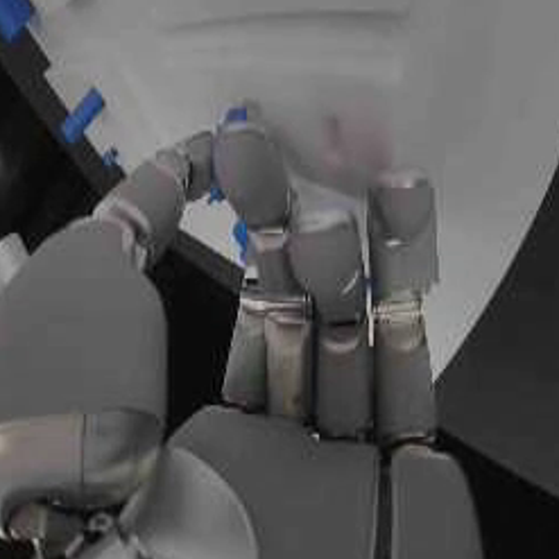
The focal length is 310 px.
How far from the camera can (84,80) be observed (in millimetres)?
179

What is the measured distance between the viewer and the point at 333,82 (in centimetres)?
9.0

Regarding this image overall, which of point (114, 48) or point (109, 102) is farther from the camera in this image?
point (109, 102)

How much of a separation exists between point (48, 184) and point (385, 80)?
46.97 inches

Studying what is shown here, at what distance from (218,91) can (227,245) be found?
0.195m

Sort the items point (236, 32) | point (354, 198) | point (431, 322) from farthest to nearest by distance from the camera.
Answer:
point (431, 322)
point (354, 198)
point (236, 32)

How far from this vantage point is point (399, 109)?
86mm

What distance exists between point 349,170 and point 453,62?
53mm

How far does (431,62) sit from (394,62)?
0.036 feet

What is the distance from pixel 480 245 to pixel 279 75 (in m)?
0.097

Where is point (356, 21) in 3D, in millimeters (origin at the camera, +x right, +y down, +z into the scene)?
(26, -60, 78)

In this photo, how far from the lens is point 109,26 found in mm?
132

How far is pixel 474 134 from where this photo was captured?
0.085 m

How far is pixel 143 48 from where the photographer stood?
5.32 inches

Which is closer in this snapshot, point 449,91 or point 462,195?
point 449,91

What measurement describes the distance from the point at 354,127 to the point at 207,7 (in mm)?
63

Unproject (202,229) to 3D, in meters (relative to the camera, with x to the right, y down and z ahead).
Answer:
(-0.083, -0.043, 0.323)

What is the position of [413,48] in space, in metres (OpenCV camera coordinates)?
(0.041, -0.052, 0.076)

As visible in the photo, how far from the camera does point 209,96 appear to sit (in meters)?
0.130

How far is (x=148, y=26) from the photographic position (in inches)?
4.69

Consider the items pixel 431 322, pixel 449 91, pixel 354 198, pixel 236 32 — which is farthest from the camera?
pixel 431 322

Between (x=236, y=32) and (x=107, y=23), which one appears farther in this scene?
(x=107, y=23)

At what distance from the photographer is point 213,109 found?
135mm
